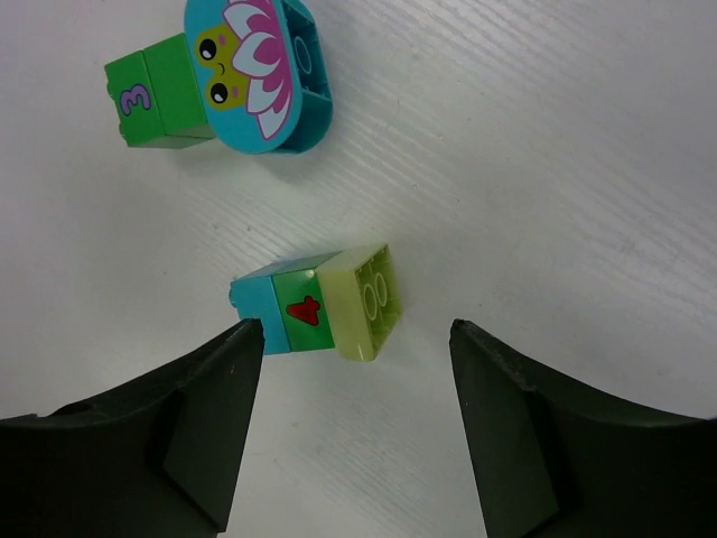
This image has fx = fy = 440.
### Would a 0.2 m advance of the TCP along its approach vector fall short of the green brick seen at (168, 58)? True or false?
False.

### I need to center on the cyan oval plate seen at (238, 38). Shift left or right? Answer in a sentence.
The lateral correction needed for the cyan oval plate is to the left.

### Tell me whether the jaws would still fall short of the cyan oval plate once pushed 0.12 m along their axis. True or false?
False.

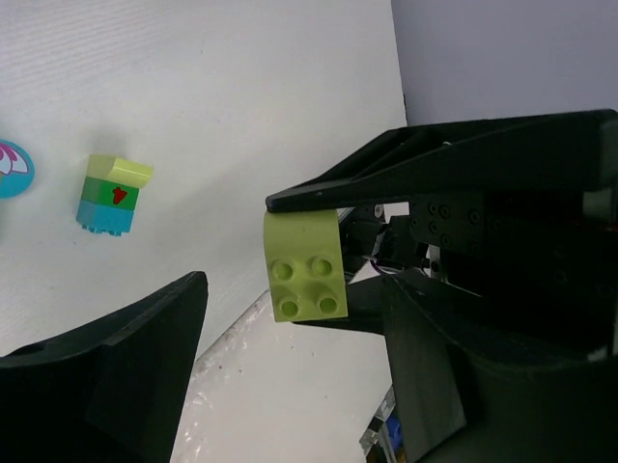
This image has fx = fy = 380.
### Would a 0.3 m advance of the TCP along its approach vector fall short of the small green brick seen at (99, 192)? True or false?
False.

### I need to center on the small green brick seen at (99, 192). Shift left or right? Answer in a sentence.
The lateral correction needed for the small green brick seen at (99, 192) is to the left.

